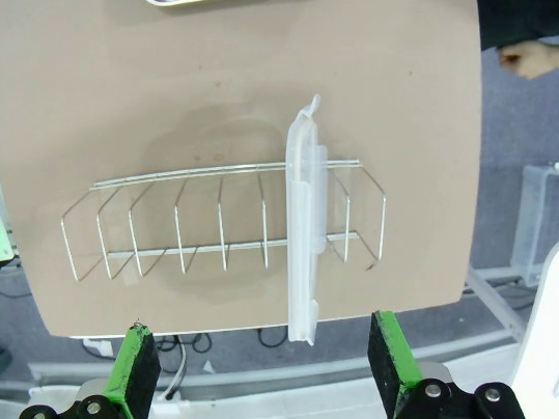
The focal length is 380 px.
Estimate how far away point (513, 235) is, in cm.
145.3
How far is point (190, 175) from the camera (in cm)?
39.9
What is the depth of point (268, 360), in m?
1.634
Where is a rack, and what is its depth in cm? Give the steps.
Position in the image: (339, 241)
Edge pixels: (171, 171), (176, 255)
Apparent span = √((176 - 171)² + (255 - 171)²) = 84 px
True span ≈ 9.8 cm
Distance = focal length × true span / apparent span = 380 × 9.8 / 84 = 44.3 cm
